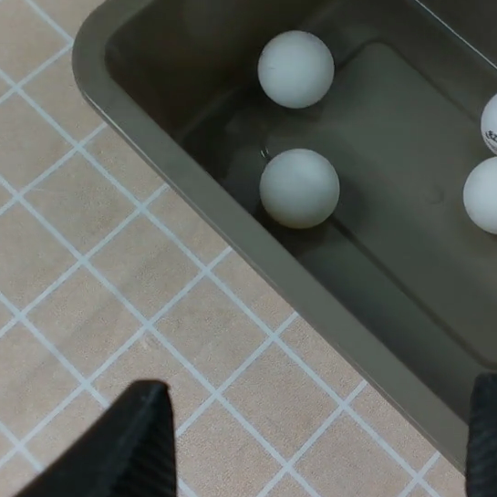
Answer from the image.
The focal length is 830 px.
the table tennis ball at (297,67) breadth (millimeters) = 39
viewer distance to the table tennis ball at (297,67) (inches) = 17
